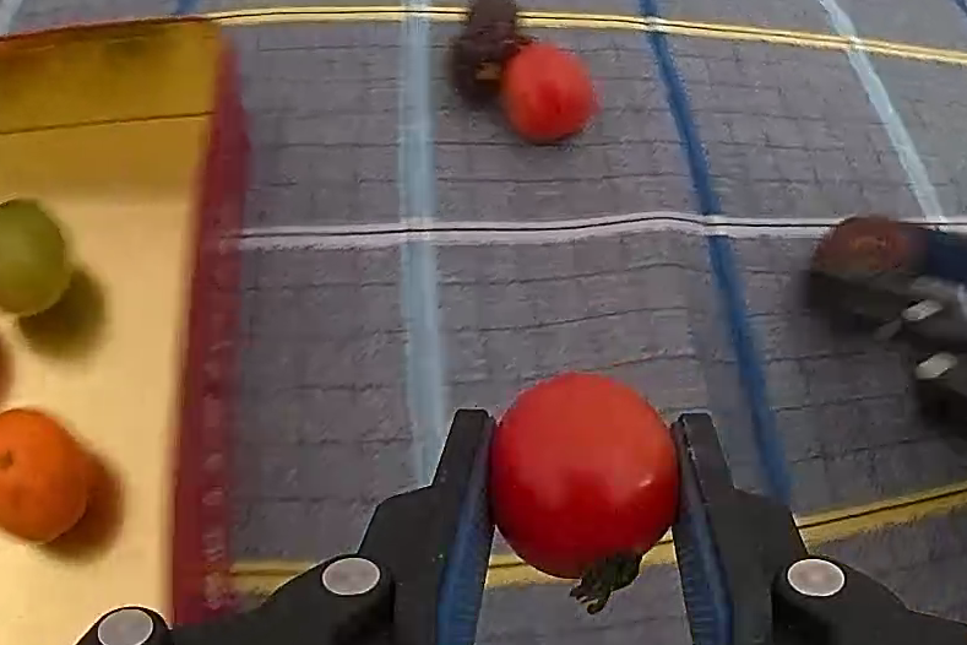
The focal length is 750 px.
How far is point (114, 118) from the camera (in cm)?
24.3
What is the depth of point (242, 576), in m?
0.171
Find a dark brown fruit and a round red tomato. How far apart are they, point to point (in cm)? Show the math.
Dark brown fruit: at (489, 39), depth: about 25.6 cm
Round red tomato: at (585, 460), depth: about 9.9 cm
Offset across the image: about 10.4 cm
Depth offset = 25.6 - 9.9 = 15.7 cm
Distance = sqrt(offset across the image^2 + depth offset^2) = sqrt(10.4^2 + 15.7^2) = 18.8 cm
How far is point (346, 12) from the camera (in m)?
0.300
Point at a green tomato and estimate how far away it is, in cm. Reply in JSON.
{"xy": [20, 261], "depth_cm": 18.0}
